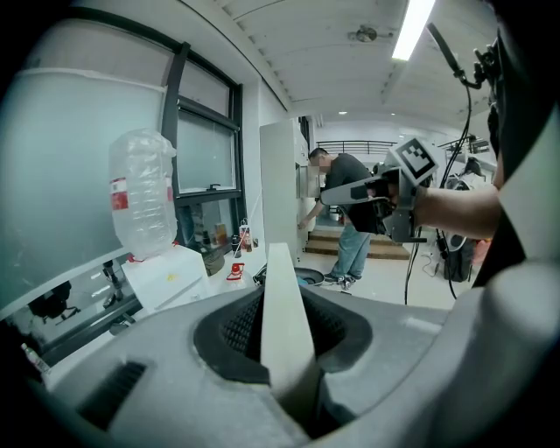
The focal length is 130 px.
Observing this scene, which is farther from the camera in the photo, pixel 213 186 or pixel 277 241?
pixel 277 241

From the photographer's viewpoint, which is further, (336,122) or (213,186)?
(336,122)

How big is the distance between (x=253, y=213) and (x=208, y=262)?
0.796 meters

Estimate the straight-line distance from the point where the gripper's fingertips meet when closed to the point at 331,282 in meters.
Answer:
1.604

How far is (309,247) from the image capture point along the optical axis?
2.246m

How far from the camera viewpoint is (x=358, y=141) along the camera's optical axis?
5602 mm

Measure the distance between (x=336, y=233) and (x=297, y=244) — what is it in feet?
4.042

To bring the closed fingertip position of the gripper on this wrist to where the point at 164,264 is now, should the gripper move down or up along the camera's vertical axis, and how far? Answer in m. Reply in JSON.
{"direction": "down", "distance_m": 0.112}

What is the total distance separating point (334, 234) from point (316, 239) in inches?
14.41

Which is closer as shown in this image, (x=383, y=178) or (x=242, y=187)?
(x=383, y=178)

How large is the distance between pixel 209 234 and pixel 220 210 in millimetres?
341

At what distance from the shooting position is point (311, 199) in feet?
7.857

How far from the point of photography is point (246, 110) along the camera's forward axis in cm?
139.5

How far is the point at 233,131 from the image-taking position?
1413 millimetres

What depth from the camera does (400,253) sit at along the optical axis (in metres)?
1.700

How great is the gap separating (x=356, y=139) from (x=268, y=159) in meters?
6.897

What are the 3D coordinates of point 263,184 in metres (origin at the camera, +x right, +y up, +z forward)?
(-0.191, 0.434, 1.542)

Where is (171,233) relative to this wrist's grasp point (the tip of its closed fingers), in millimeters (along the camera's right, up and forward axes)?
(-440, 2, 327)

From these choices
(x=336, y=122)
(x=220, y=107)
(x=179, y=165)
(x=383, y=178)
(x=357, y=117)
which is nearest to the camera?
(x=383, y=178)

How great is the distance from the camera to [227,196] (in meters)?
1.448

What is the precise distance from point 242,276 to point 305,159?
1715 mm

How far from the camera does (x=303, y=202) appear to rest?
182.2cm

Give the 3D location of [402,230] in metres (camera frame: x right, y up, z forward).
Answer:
(0.178, -0.015, 0.150)

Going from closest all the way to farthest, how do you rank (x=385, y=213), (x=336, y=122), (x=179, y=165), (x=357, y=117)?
(x=385, y=213) < (x=179, y=165) < (x=357, y=117) < (x=336, y=122)

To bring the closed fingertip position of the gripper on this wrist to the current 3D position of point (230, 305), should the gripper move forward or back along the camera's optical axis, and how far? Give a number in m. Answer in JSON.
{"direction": "back", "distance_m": 0.040}

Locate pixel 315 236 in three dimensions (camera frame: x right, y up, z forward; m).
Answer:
(0.689, -0.318, 2.489)

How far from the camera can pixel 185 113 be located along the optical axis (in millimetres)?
822
